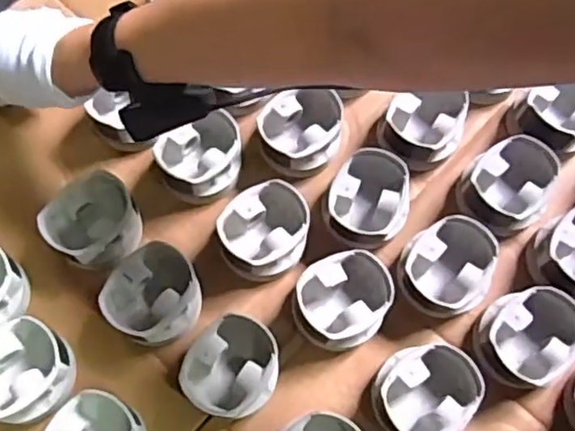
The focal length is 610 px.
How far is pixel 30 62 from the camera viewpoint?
0.447 metres

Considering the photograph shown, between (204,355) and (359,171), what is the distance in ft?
0.676

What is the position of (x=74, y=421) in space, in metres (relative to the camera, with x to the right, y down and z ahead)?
(-0.158, 0.153, 0.447)

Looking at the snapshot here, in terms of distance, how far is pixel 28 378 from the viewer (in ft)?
1.484

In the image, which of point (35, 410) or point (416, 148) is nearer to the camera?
point (35, 410)

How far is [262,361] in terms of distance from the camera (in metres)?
0.469

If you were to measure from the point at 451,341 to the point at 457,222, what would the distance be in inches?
4.00

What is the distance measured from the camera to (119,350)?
1.637 feet

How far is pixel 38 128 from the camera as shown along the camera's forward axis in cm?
57.3

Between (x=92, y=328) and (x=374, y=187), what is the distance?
10.64 inches

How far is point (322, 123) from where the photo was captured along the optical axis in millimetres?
546

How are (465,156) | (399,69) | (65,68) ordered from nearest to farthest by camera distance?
(399,69) → (65,68) → (465,156)

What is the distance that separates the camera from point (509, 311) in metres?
0.488

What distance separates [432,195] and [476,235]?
0.232 feet

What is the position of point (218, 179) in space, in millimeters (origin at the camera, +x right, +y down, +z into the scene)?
(-61, -32, 537)

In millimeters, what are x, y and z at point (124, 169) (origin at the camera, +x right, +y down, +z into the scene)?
(-151, -42, 560)

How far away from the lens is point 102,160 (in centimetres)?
57.1

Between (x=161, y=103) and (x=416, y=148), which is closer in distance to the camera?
(x=161, y=103)

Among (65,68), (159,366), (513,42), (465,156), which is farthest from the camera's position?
(465,156)

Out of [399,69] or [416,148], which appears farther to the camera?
[416,148]

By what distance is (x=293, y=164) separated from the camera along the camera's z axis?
535 mm

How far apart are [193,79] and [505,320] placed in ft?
0.990

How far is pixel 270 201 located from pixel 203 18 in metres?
0.200
